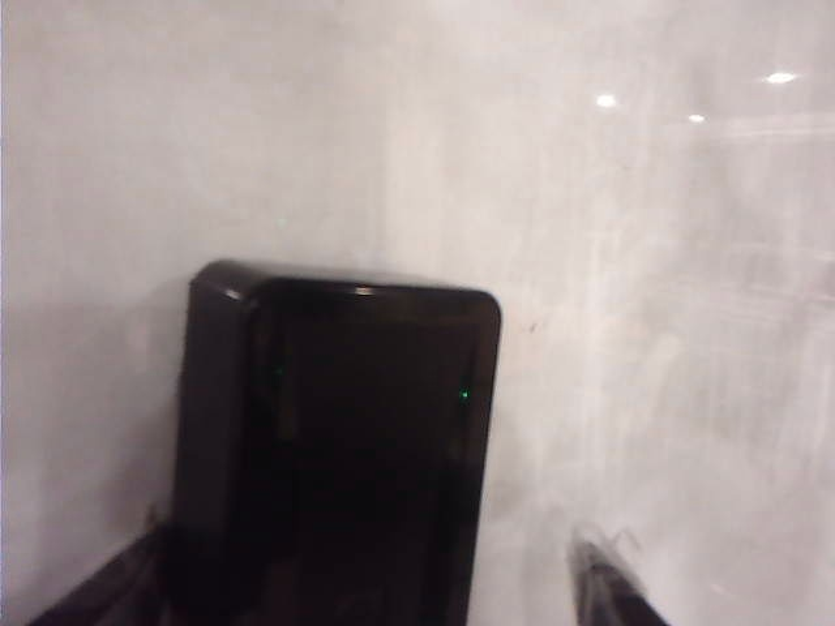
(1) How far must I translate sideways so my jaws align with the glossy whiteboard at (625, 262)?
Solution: Right: 65mm.
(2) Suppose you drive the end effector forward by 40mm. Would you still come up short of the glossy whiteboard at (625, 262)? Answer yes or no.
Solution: Yes.
